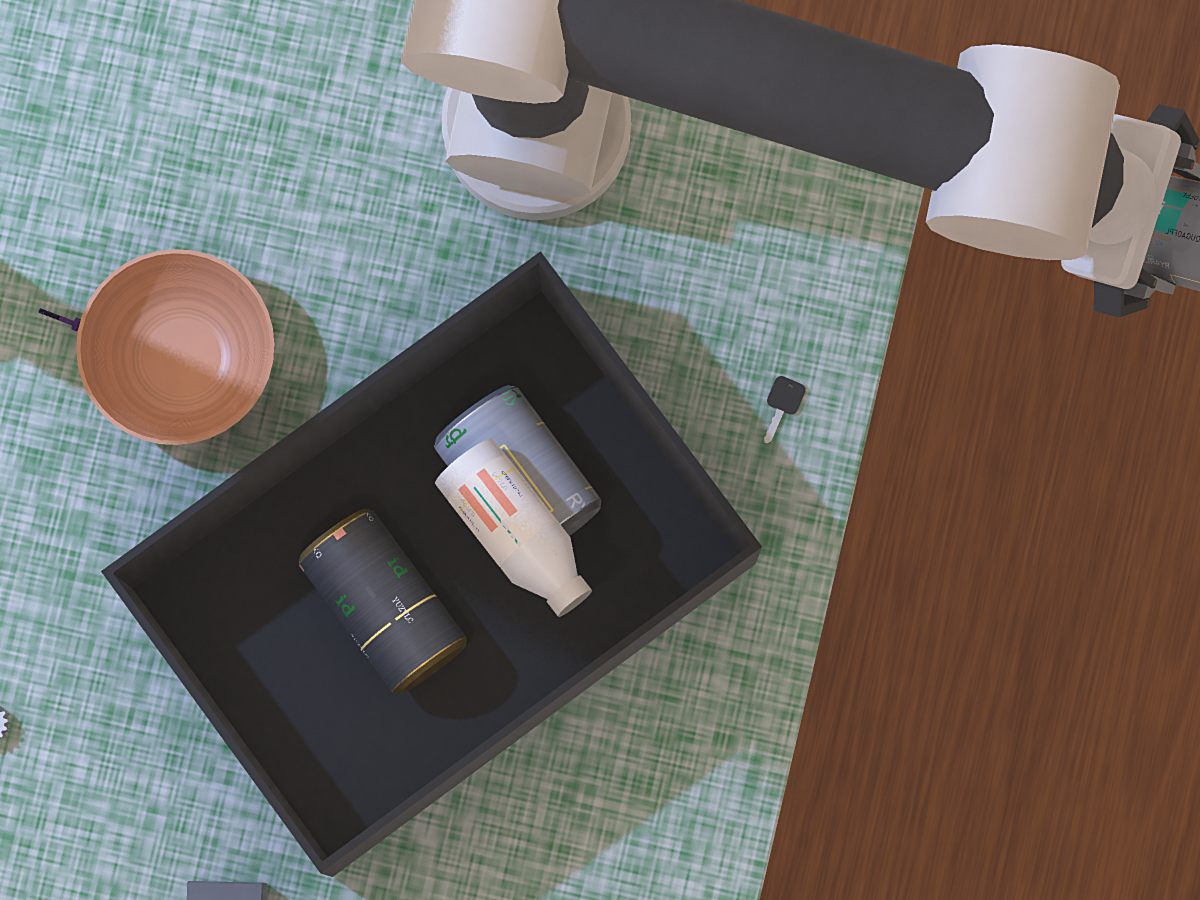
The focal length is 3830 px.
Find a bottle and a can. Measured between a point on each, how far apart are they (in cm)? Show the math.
Bottle: pixel (514, 525), depth ≈ 266.1 cm
Can: pixel (382, 601), depth ≈ 271.2 cm
Offset in the image plane ≈ 10.9 cm
Depth offset = 271.2 − 266.1 = 5.1 cm
Distance = √(offset in the image plane² + depth offset²) = √(10.9² + 5.1²) = 12.0 cm
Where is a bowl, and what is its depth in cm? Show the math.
Location: (175, 347)
Edge pixels: (105, 416), (245, 277)
Span in the image = √((245 − 105)² + (416 − 277)²) = 197 px
Physical span ≈ 14.2 cm
Depth = focal length × physical span ÷ span in the image = 3830 × 14.2 ÷ 197 = 276.1 cm
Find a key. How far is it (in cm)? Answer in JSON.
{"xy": [783, 401], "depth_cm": 279.7}
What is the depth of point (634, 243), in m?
2.816
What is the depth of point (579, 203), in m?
2.791
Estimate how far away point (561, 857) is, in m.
2.757
